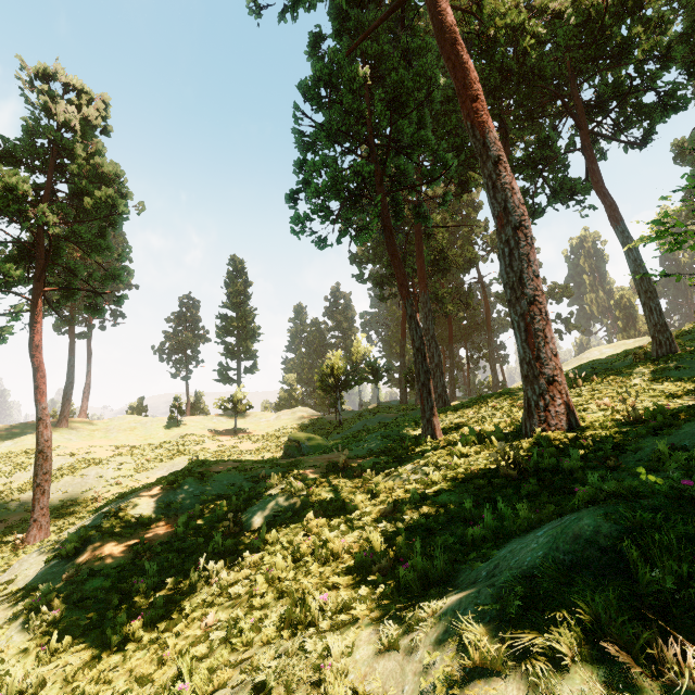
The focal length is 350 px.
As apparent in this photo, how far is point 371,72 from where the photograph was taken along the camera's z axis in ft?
67.0

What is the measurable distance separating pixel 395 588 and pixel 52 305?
24117 mm

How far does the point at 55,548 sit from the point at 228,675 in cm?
1083

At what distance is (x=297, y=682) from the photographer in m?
3.30

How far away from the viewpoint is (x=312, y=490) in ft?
35.3

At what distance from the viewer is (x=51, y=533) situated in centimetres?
1551

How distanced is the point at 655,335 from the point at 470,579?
20.0 metres

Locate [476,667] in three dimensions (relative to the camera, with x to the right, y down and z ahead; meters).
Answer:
(0.93, 2.30, 2.50)

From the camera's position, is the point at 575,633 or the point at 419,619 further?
the point at 419,619

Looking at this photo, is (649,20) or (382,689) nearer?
(382,689)

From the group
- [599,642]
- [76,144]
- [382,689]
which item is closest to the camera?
[599,642]

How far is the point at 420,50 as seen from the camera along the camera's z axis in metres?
16.2

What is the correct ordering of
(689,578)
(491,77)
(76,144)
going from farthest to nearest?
(491,77) > (76,144) > (689,578)

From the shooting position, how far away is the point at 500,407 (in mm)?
15922

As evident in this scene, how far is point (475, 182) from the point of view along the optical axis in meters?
29.5

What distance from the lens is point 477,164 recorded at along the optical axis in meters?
27.1

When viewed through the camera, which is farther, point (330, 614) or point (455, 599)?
point (330, 614)

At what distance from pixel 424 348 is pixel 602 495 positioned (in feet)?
34.7

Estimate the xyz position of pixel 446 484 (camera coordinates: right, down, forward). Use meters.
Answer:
(2.37, 3.28, 8.29)

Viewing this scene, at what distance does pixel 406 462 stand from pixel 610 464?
236 inches

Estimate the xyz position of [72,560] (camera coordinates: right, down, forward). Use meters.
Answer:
(-7.53, 5.83, 9.50)

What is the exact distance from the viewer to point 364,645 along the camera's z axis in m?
3.51

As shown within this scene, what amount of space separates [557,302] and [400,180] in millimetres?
52454
